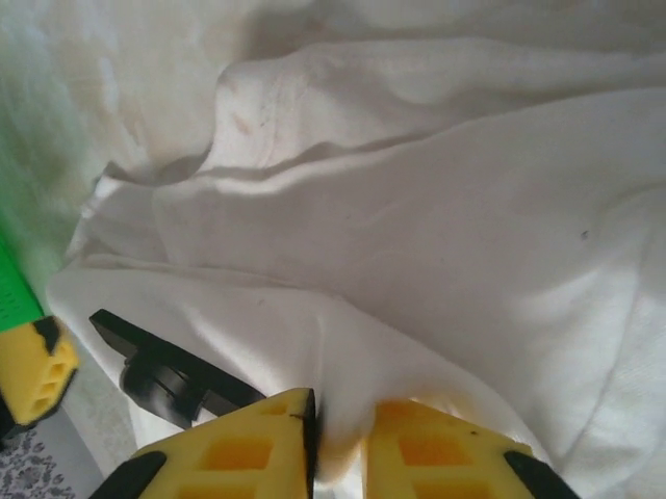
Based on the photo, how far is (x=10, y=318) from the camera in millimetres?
403

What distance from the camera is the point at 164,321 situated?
169mm

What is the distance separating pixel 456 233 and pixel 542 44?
0.052m

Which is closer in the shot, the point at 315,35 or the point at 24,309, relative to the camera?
the point at 315,35

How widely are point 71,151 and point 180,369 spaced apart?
0.175m

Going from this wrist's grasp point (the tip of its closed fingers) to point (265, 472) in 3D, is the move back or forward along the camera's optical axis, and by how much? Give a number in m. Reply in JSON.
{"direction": "back", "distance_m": 0.035}

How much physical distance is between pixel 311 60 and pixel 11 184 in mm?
331

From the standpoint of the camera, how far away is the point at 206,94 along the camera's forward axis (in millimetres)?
158

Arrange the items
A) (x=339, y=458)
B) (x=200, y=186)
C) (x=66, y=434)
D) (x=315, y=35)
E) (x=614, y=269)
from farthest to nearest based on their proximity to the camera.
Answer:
(x=66, y=434), (x=200, y=186), (x=315, y=35), (x=614, y=269), (x=339, y=458)

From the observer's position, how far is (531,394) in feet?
0.410

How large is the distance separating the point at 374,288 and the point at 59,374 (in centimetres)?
21.2

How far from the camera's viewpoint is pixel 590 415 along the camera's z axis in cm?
11.8

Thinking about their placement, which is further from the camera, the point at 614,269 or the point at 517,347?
the point at 517,347

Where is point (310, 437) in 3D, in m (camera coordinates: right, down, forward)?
(-0.004, 0.036, 0.081)

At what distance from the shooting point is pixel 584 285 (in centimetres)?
10.5

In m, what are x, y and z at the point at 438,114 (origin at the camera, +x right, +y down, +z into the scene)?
(0.028, -0.037, 0.109)

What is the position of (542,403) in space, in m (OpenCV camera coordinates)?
(0.064, 0.046, 0.125)

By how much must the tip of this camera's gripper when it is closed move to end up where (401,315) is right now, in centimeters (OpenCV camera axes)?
(2.2, -1.5, 4.1)

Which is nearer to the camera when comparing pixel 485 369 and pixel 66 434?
pixel 485 369

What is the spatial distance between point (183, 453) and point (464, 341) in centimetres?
9.4

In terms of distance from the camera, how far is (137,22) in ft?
0.540

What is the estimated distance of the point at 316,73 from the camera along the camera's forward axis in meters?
0.126

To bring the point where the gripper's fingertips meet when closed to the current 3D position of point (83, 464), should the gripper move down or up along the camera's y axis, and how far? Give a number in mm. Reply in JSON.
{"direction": "down", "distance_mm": 299}

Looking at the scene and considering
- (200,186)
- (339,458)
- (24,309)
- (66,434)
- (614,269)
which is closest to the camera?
(339,458)

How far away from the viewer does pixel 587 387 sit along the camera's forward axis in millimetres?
115

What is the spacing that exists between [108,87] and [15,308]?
328mm

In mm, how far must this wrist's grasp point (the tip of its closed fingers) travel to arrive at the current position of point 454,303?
55
